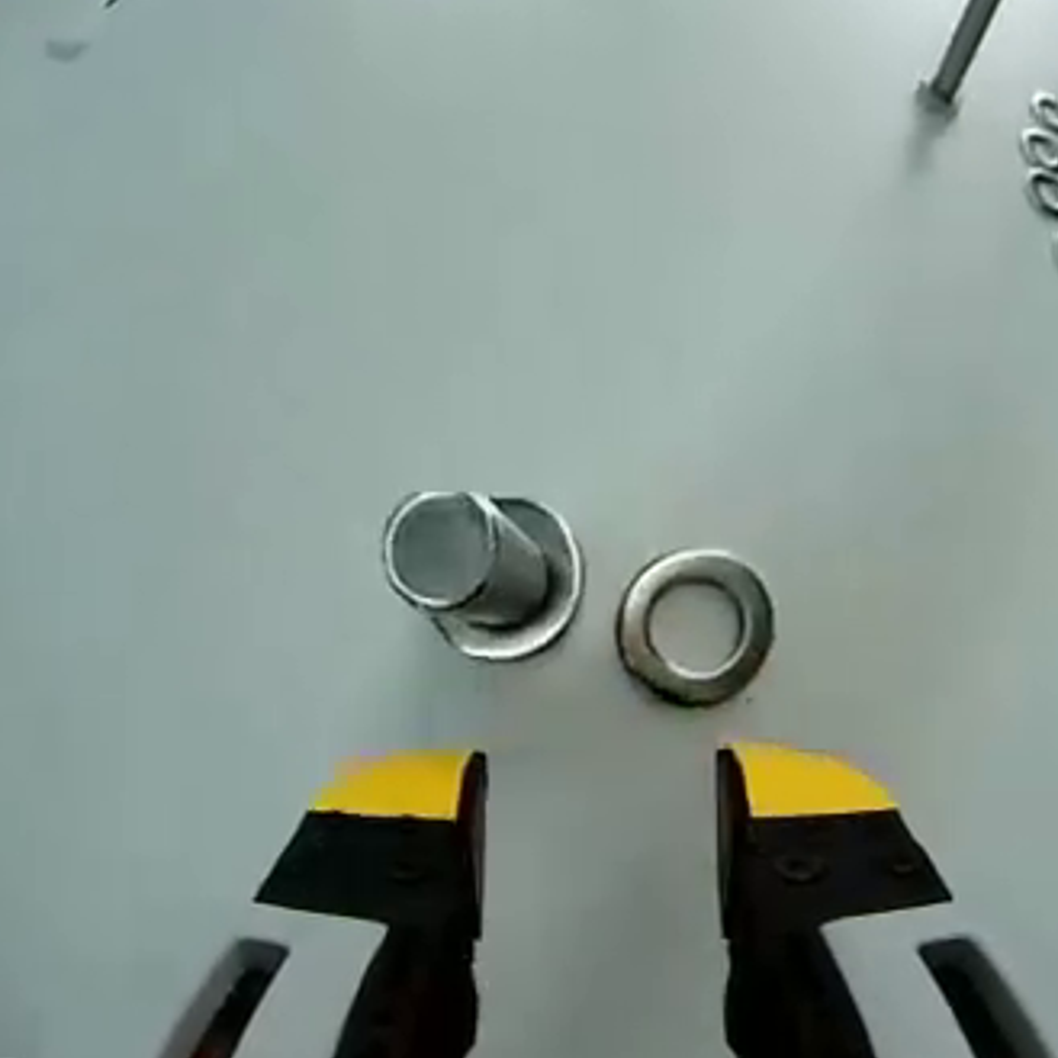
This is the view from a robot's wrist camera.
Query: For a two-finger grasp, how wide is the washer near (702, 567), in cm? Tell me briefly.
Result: About 3.6 cm across.
